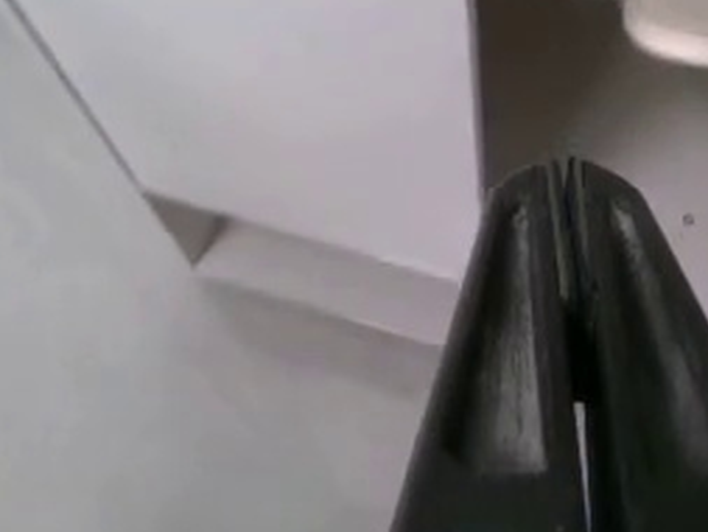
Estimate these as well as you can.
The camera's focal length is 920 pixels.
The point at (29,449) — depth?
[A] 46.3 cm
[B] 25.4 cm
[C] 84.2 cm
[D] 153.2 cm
[C]
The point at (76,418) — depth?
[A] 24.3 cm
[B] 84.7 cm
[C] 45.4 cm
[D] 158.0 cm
[B]
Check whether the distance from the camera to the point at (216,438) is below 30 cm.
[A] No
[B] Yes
[A]
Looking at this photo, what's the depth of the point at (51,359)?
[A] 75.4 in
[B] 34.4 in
[B]
